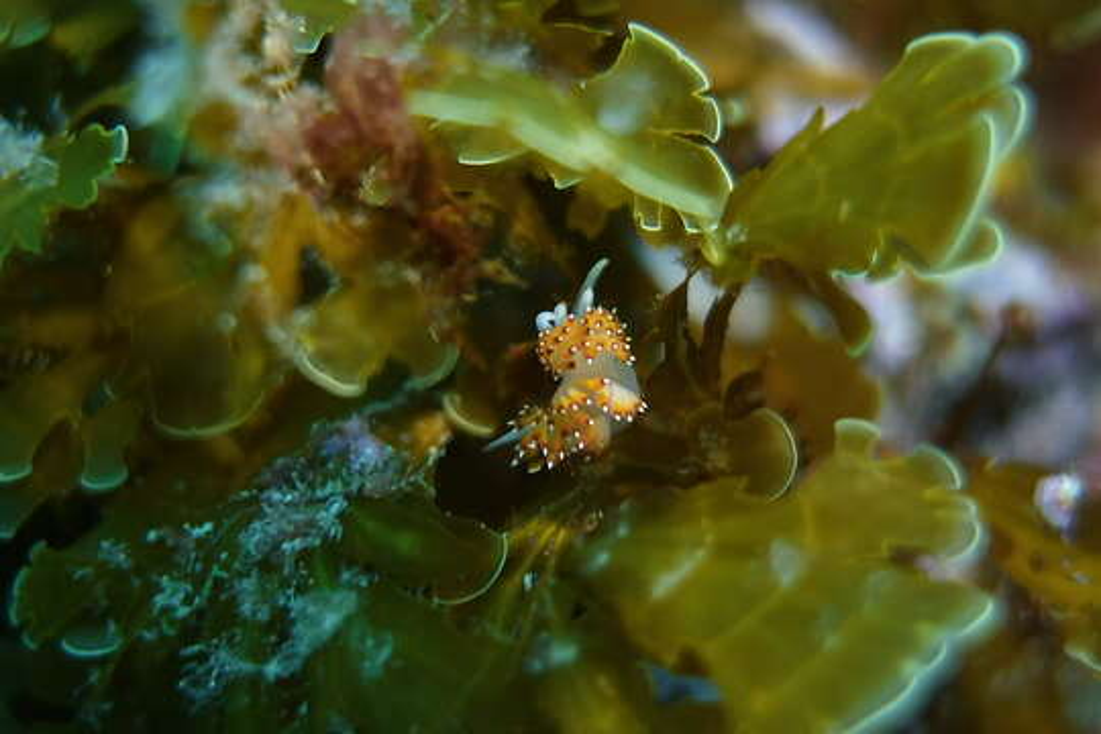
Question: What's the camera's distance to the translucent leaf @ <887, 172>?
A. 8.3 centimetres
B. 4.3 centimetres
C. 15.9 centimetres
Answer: A.

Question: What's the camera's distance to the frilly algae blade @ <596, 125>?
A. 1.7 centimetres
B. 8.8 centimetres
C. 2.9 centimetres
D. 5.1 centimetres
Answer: B.

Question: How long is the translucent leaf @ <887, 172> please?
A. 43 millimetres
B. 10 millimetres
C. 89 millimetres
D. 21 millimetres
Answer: D.

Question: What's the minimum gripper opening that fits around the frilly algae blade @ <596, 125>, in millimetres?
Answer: 11 millimetres.

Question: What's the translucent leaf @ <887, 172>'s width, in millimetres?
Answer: 11 millimetres.

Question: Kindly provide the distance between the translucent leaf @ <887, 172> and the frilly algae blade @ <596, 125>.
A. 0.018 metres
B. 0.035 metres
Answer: A.

